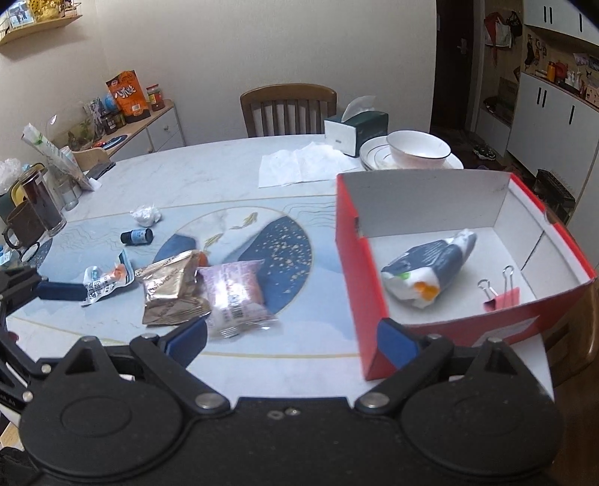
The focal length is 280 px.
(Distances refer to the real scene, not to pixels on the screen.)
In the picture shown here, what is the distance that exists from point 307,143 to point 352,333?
505 mm

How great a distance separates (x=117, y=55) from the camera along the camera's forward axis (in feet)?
3.117

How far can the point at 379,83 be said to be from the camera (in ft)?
3.588

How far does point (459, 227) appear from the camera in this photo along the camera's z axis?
0.386m

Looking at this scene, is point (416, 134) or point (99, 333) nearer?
point (99, 333)

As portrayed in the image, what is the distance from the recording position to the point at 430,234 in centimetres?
38.7

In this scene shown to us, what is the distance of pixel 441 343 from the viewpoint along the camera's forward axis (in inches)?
3.25

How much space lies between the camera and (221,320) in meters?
0.291

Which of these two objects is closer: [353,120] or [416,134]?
[416,134]

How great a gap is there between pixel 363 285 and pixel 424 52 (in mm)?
1320

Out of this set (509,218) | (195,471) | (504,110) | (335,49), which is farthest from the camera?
(504,110)

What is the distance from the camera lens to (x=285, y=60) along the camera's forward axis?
1.050 meters

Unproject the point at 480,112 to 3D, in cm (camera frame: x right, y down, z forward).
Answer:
(201.3, -153.7, 220.1)

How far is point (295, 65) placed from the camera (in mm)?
1068

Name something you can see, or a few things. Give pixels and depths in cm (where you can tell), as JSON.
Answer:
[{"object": "red box", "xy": [359, 269]}, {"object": "bowl", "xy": [416, 149]}, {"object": "purple snack packet", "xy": [236, 295], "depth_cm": 29.5}, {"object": "crumpled white wad", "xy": [145, 215], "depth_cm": 45.5}, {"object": "chair", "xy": [288, 108], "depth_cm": 121.0}, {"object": "small blue bottle", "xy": [137, 236], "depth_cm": 42.5}]

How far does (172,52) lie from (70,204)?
0.938 m

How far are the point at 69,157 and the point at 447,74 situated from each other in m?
3.209

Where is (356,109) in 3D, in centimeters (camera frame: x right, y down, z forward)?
(14.3, -32.9, 55.6)
